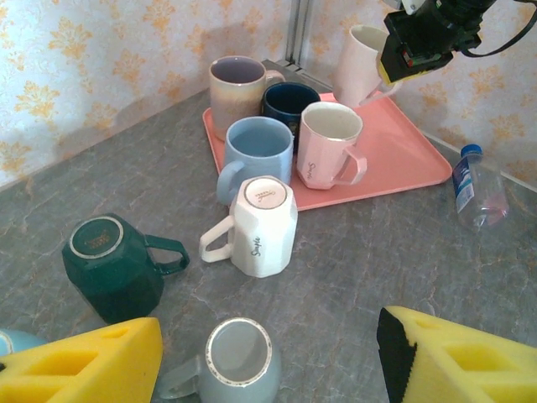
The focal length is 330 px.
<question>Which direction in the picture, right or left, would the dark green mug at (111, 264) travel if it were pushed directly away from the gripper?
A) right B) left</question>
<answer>B)</answer>
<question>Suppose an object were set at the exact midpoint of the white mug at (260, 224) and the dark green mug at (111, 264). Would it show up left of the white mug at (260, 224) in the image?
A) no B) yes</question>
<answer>B)</answer>
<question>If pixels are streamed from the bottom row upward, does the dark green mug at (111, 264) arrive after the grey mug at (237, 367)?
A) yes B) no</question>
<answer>A)</answer>
